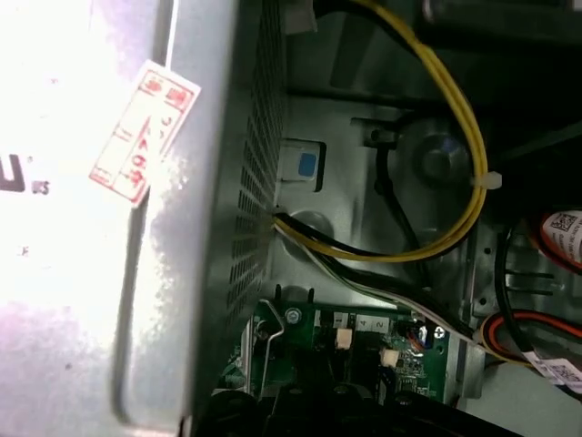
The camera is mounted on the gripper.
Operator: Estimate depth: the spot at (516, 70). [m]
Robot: Around 0.137 m.
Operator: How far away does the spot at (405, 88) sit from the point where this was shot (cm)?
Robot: Looks like 17.1 cm.
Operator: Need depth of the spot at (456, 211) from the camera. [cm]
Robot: 19.3 cm from the camera.
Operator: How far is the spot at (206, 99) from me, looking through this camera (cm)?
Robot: The spot at (206, 99) sits about 4.0 cm away.
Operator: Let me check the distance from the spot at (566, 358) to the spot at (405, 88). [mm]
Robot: It's about 126 mm.
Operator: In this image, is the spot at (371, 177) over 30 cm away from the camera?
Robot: No.
